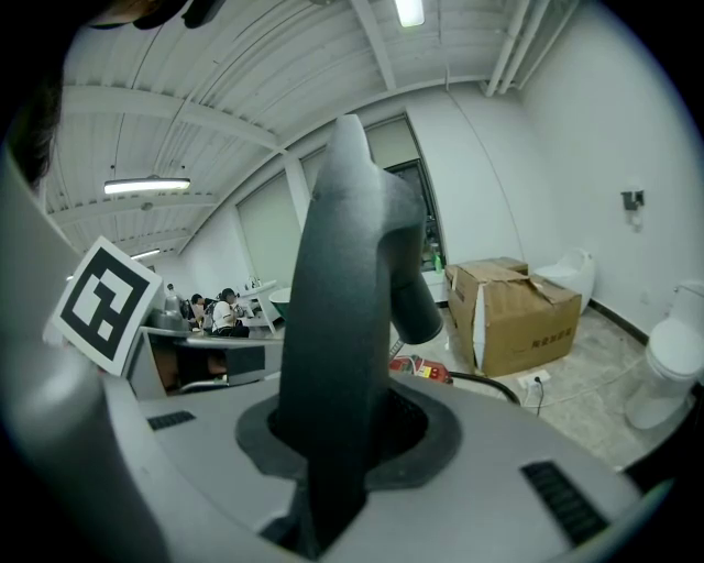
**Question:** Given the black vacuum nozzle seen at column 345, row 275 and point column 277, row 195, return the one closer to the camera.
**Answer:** the black vacuum nozzle seen at column 345, row 275

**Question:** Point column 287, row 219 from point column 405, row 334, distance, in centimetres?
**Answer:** about 288.9 centimetres

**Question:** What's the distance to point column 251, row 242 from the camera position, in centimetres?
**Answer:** about 298.5 centimetres

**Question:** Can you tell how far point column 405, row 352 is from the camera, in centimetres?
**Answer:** about 137.5 centimetres

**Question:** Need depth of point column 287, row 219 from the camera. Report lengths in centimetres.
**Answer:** about 254.4 centimetres

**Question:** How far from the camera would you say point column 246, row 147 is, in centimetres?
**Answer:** about 179.7 centimetres

